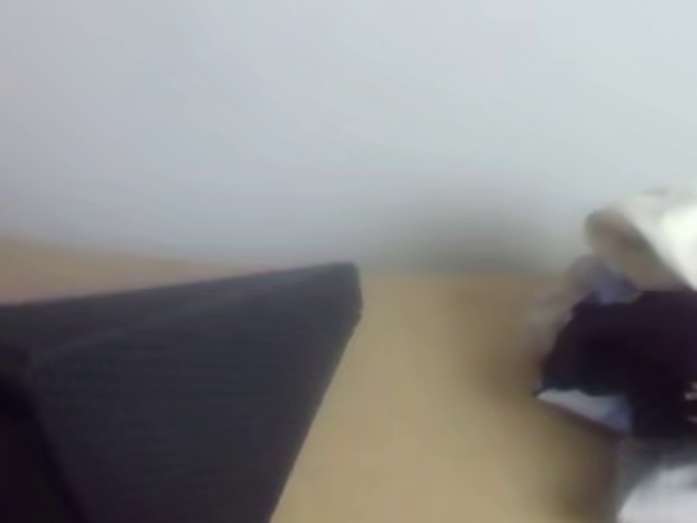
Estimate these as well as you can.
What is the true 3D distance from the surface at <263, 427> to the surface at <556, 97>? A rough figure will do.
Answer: 24 in
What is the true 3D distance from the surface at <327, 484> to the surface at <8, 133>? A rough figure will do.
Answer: 28 in
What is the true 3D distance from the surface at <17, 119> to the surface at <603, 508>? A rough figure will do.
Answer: 33 in
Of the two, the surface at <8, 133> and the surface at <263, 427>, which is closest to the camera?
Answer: the surface at <263, 427>
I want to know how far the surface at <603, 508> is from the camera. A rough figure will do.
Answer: 12 in
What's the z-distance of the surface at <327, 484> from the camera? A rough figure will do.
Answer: 15 in
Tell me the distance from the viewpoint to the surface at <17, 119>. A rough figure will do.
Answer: 32 in
